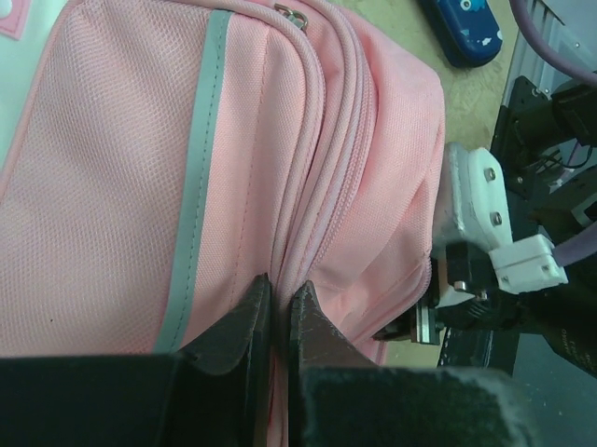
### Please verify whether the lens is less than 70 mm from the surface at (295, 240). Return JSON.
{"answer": false}

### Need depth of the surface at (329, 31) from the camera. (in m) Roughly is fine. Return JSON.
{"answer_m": 0.14}

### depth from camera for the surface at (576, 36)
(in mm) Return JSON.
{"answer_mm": 663}

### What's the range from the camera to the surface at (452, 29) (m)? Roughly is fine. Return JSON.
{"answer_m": 0.48}

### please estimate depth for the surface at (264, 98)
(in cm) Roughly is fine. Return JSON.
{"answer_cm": 14}

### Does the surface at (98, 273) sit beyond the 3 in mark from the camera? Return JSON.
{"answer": true}

